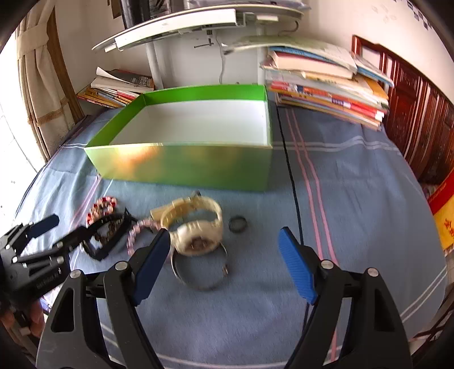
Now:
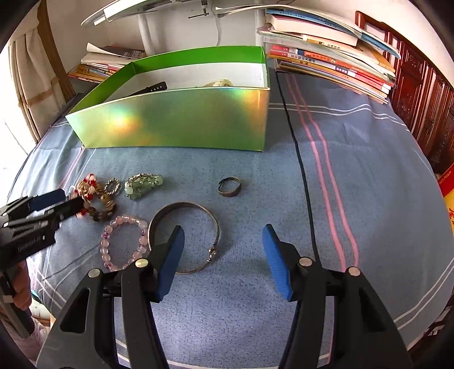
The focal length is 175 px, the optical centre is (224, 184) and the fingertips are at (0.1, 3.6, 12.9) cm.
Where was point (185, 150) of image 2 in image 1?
[199, 190]
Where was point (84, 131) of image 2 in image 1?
[100, 163]
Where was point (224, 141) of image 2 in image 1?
[232, 185]
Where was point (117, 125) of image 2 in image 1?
[132, 164]
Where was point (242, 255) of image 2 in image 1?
[248, 277]
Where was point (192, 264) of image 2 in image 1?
[208, 283]
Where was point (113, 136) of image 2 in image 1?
[129, 171]
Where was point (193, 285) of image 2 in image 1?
[210, 301]
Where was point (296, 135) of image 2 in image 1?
[293, 176]
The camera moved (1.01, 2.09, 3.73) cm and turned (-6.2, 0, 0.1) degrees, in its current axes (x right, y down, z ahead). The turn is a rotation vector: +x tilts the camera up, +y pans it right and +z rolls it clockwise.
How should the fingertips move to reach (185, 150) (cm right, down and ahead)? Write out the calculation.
Match in image 1: (199, 190)
Lens distortion: small
Corrected for the turn = (199, 190) rotated by (6.2, 0, -0.1) degrees = (199, 171)
Shift in y = 171 − 150 = 21 px
Pixels from centre = 171 − 184 = -13 px
Depth = (focal length × move down − pixels from centre × move ahead) ÷ shift = (175 × 2.09 − (-13) × 3.73) ÷ 21 = (365.75 − (-48.49)) ÷ 21 = 414.24 ÷ 21 = 19.7 cm
Right of the camera = (x − centre x) × depth ÷ focal length = (185 − 224) × 19.7 ÷ 175 = -4.4 cm
Down from the camera = (y − centre y) × depth ÷ focal length = (150 − 184) × 19.7 ÷ 175 = -3.8 cm
Offset = (right, down, depth) − fingertips = (-4.4, -3.8, 19.7) − (0.1, 3.6, 12.9) = (-4.5, -7.4, 6.8) cm
Between the fingers? no
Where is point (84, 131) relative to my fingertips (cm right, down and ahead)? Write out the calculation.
Match in image 1: (100, 163)
Lens distortion: too large to triangulate
Estimated depth ≈ 18.4 cm
Right of the camera ≈ -20.3 cm
Down from the camera ≈ -7.7 cm
Offset = (right, down, depth) − fingertips = (-20.3, -7.7, 18.4) − (0.1, 3.6, 12.9) = (-20.4, -11.3, 5.5) cm
Between the fingers? no
